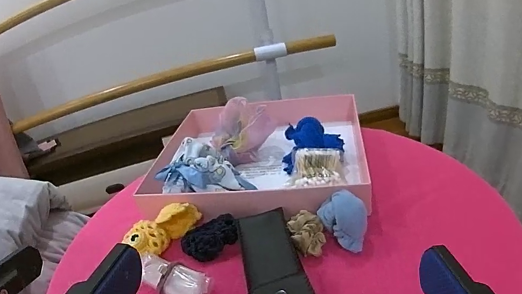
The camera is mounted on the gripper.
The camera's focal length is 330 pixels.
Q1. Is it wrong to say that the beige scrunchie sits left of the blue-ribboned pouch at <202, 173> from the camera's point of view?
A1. Yes

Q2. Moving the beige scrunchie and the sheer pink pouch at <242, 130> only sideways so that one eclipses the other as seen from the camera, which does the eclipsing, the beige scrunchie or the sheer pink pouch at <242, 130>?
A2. The beige scrunchie

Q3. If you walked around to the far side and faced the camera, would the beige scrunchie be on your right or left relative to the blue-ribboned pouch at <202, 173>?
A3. Left

